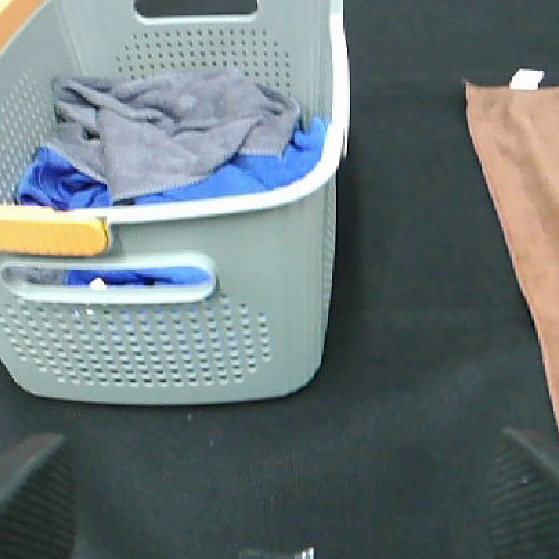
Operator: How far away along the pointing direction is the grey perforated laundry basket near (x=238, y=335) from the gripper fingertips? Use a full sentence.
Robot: The approach-axis offset between the TCP and the grey perforated laundry basket near (x=238, y=335) is 28.3 centimeters.
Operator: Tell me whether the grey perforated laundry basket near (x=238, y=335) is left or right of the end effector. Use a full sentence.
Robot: To line up with the grey perforated laundry basket near (x=238, y=335), the gripper must shift left.
